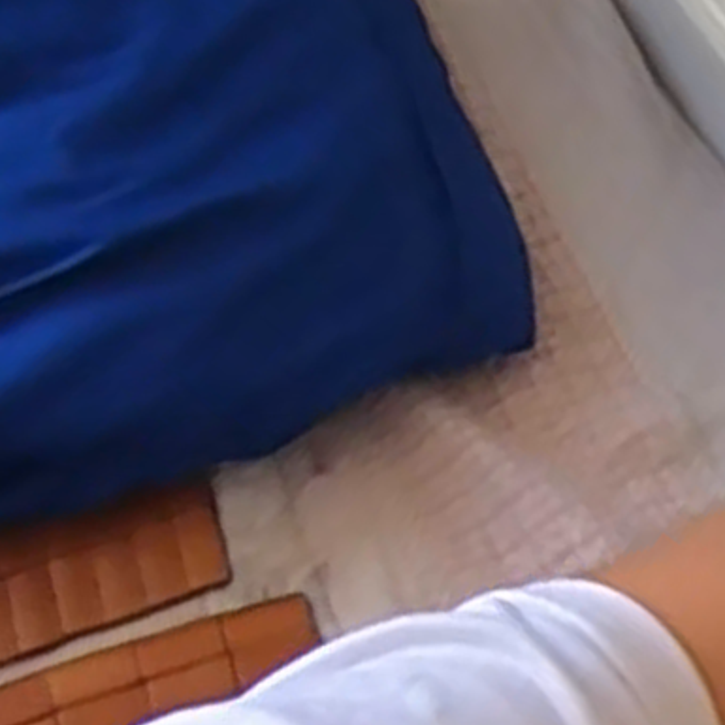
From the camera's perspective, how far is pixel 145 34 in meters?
0.795

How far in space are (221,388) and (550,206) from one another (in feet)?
0.809

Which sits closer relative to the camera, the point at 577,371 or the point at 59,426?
the point at 59,426

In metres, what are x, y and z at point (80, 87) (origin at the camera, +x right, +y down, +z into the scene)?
(-0.155, -0.151, 0.782)

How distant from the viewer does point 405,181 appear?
771 millimetres

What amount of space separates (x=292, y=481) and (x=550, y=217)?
0.227m

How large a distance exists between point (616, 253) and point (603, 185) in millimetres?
57

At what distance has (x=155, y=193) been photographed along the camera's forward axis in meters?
0.746

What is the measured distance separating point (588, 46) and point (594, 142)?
0.092m

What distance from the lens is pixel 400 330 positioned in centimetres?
75.2

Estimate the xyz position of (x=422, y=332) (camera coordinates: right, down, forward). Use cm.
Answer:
(3.1, -1.6, 75.7)

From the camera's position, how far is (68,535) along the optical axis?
0.750 metres

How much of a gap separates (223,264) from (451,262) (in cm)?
11.7

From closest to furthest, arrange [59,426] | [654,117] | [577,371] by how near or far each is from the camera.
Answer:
1. [59,426]
2. [577,371]
3. [654,117]

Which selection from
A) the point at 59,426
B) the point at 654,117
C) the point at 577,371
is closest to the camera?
the point at 59,426

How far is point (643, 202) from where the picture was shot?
0.878 meters

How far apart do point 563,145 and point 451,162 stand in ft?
0.439

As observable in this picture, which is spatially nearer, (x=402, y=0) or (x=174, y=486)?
(x=174, y=486)

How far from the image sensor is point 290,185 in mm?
762

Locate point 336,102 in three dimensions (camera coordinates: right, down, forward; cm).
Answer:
(-1.4, -14.4, 79.1)

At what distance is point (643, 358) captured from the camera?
797 millimetres

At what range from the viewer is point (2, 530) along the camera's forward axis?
29.32 inches

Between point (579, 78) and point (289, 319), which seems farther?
point (579, 78)
